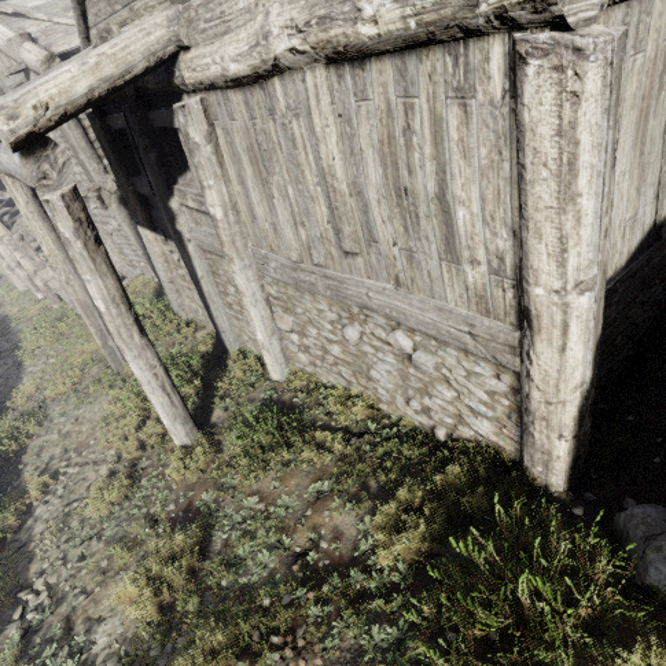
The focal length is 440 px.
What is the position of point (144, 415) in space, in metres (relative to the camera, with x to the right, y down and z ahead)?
(-3.91, 1.73, 9.06)

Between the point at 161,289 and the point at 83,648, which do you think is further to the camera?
the point at 161,289

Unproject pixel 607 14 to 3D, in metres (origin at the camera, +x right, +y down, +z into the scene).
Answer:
(1.67, -1.93, 2.75)

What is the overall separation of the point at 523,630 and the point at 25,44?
14.4 m

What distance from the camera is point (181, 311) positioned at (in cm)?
1139

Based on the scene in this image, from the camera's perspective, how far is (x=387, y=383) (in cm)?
569

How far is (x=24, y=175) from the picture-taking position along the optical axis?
4.98 meters

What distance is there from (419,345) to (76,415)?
30.0 feet

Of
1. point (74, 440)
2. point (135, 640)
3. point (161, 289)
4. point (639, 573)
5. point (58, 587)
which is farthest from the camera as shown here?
point (161, 289)

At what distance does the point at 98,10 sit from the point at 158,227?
4.00 meters

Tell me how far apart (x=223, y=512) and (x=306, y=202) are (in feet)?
13.3

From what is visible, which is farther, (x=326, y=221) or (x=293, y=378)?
(x=293, y=378)

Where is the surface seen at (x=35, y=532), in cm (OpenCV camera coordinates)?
(-508, 340, 735)

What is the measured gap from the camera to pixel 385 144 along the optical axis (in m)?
3.65

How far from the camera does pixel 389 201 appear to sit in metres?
3.91

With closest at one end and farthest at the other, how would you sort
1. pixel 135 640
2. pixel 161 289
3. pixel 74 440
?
pixel 135 640 → pixel 74 440 → pixel 161 289

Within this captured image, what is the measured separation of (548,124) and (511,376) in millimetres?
2136

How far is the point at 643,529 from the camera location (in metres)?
3.16

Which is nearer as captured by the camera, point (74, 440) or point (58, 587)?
point (58, 587)

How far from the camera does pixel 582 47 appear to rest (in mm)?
2352

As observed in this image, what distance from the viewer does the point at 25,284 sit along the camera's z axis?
1983 centimetres

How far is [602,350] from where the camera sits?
4282 mm

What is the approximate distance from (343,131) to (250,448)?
4.37 m
